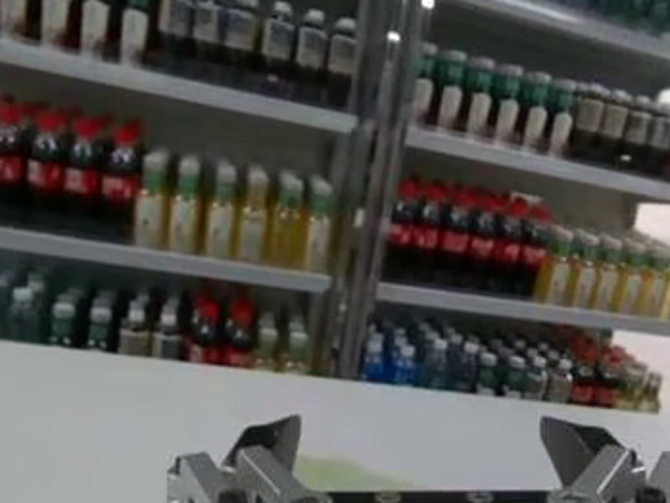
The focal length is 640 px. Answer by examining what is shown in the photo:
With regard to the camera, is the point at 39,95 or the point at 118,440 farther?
the point at 39,95

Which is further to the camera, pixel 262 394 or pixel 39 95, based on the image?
pixel 39 95

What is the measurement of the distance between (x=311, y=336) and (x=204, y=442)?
1025mm

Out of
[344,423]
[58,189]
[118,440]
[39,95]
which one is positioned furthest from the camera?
[39,95]

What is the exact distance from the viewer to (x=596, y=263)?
5.096ft

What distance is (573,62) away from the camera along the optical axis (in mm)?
1745

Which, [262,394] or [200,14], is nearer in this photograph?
[262,394]

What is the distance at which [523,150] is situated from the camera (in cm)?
150.7

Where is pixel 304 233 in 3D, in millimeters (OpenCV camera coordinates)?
(-65, -39, 1424)

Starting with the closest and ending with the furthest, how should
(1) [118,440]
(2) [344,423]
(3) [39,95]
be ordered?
(1) [118,440]
(2) [344,423]
(3) [39,95]

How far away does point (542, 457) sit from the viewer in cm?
53.9

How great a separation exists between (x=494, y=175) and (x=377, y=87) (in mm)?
608

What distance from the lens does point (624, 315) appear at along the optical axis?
1.570 meters

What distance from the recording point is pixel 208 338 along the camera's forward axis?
4.584 ft

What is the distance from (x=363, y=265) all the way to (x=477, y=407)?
28.46 inches

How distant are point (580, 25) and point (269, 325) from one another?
1036 mm

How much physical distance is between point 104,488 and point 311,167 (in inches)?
53.86

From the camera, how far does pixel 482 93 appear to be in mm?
1479

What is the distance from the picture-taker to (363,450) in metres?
0.499

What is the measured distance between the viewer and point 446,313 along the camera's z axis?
1743mm

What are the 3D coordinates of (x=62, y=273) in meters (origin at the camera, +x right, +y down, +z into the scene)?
(-0.644, 0.054, 1.553)

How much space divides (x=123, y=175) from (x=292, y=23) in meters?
0.481

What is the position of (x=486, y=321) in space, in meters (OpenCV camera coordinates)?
(0.437, 0.201, 1.786)
